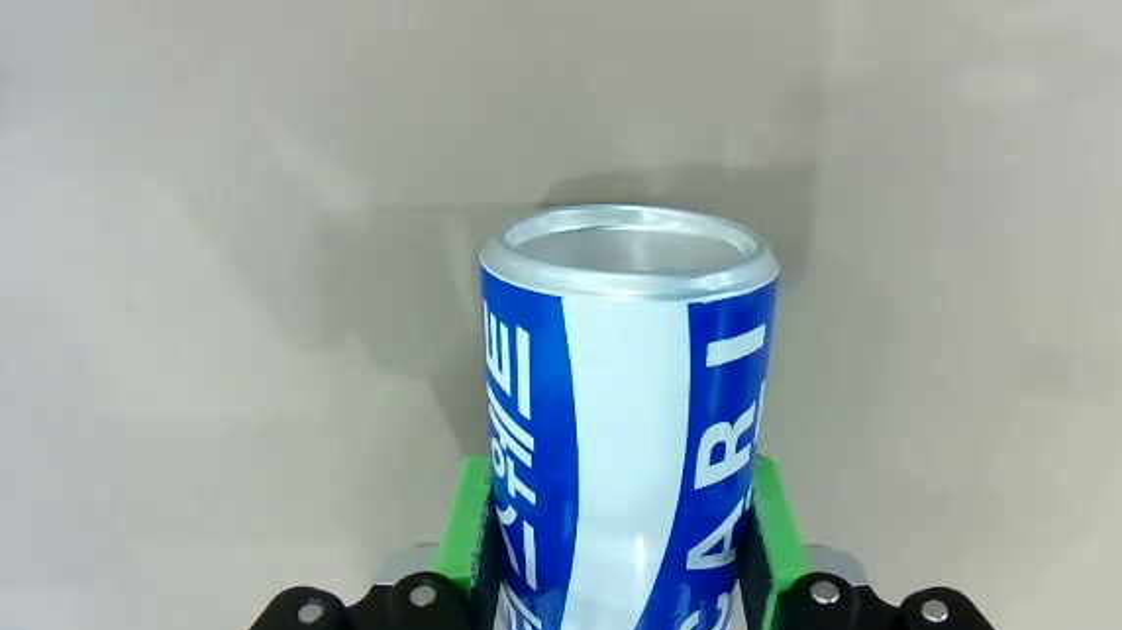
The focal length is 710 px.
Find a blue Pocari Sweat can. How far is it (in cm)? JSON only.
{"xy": [624, 313], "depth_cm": 9.9}
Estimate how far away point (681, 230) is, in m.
0.131
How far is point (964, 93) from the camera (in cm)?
14.5
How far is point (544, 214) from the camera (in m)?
0.128
